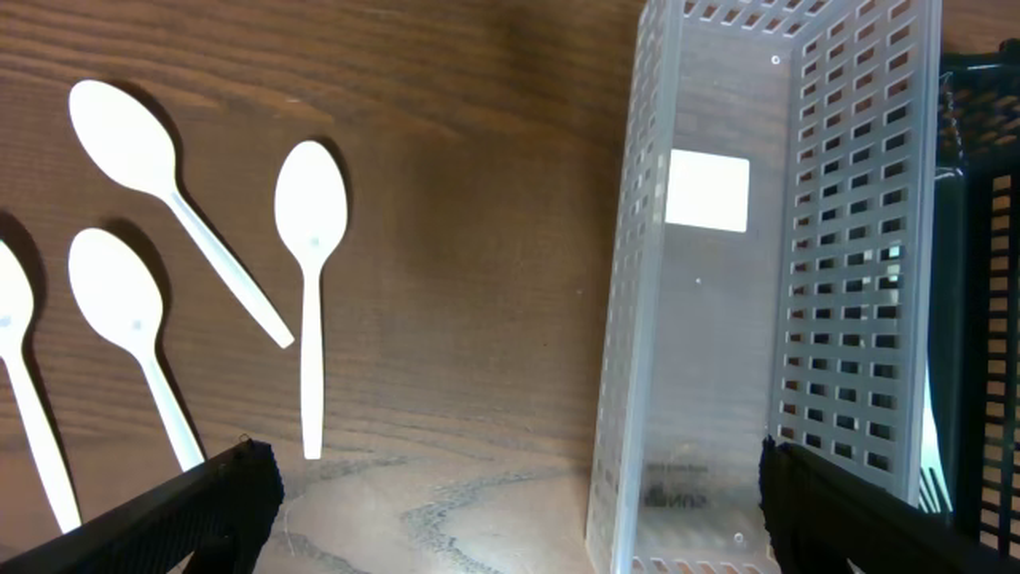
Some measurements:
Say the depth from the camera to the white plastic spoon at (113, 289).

~0.268 m.

